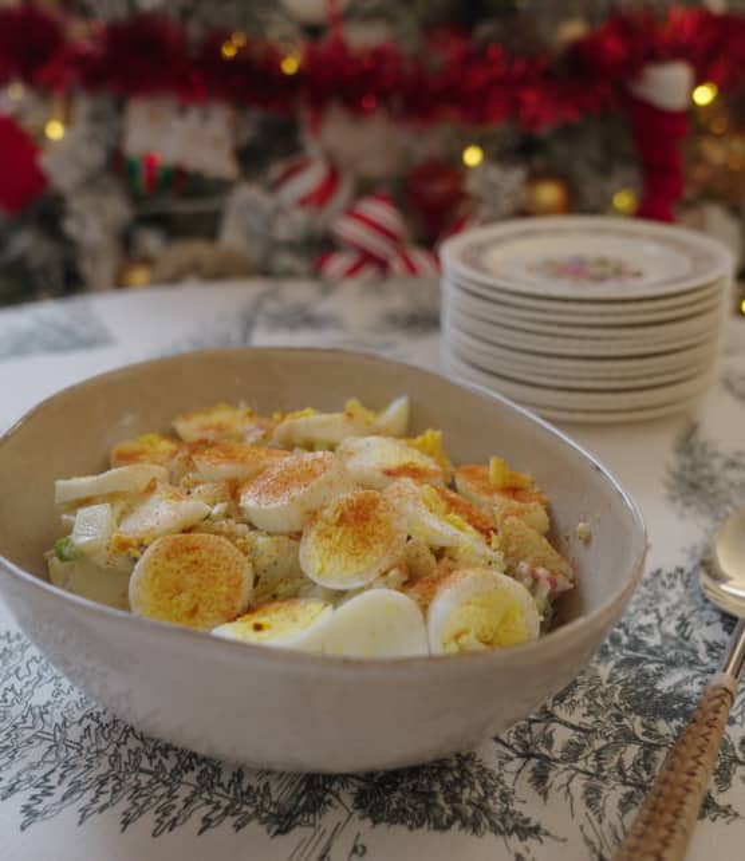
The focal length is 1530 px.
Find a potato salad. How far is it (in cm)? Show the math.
Pixel: (312, 533)
Opposite edges: (59, 509), (570, 565)
Apparent size = sqrt((570 - 59)**2 + (565 - 509)**2) = 514 px
Real size ~ 20.1 cm
Depth = focal length * real size / apparent size = 1530 * 20.1 / 514 = 59.8 cm
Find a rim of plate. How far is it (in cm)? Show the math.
Pixel: (587, 232)
Opposite edges: (440, 251), (732, 259)
Apparent size = sqrt((732 - 440)**2 + (259 - 251)**2) = 292 px
Real size ~ 16.6 cm
Depth = focal length * real size / apparent size = 1530 * 16.6 / 292 = 87.0 cm
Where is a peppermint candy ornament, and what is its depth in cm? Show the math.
Pixel: (310, 185)
Opposite edges: (268, 176), (350, 194)
Apparent size = sqrt((350 - 268)**2 + (194 - 176)**2) = 84 px
Real size ~ 6.6 cm
Depth = focal length * real size / apparent size = 1530 * 6.6 / 84 = 120.2 cm
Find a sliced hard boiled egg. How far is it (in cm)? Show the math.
Pixel: (192, 581)
Opposite edges: (130, 583), (252, 579)
Apparent size = sqrt((252 - 130)**2 + (583 - 579)**2) = 122 px
Real size ~ 4.6 cm
Depth = focal length * real size / apparent size = 1530 * 4.6 / 122 = 57.7 cm
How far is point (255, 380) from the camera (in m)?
0.724
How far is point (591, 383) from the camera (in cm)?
78.1
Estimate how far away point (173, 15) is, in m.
1.157
